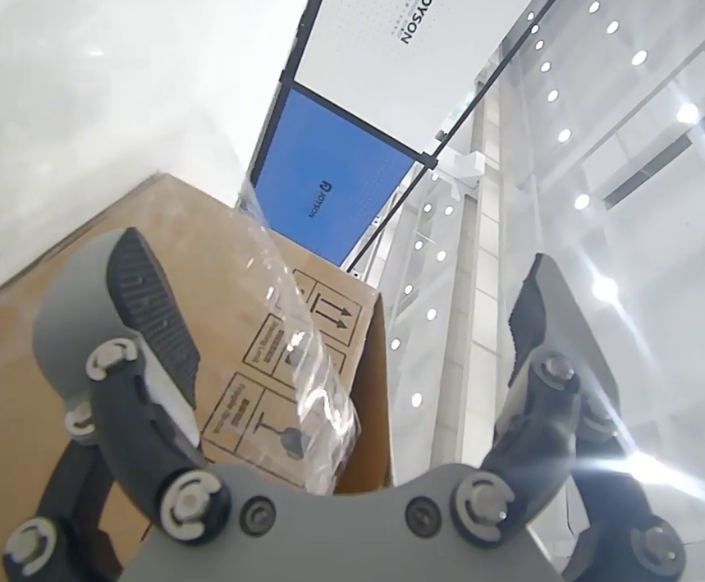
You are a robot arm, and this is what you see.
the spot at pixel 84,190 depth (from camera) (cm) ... 17.7
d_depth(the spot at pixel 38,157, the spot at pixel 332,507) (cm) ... 7.1
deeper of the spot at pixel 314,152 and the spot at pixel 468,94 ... spot at pixel 314,152
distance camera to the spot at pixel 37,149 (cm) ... 13.3
